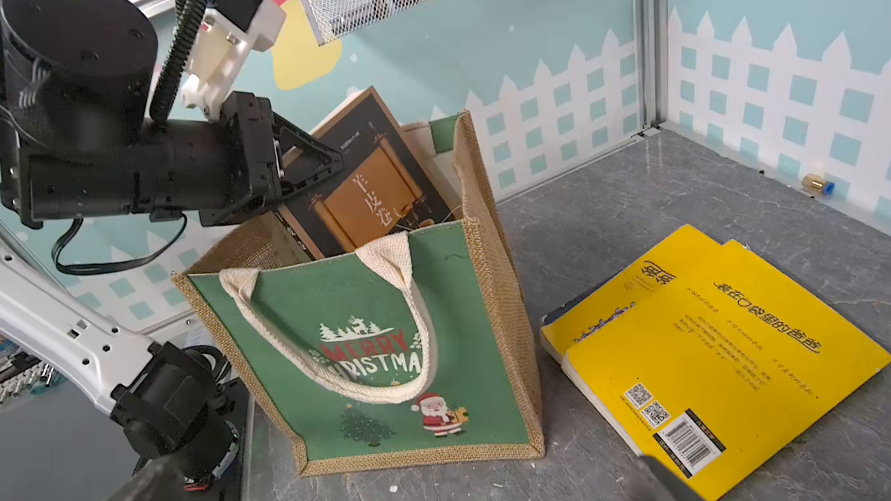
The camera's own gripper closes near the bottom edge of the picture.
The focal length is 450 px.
- Do we move right or left to line up with the brown-edged book?
- left
- Camera distance of the white handle seen at column 384, row 254?
- 29.9 cm
- Should the TCP slide left or right to align with the white handle seen at column 384, row 254?
- left
- Is the canvas bag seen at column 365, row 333 inside 60 cm of the manipulator's finger tips?
- yes
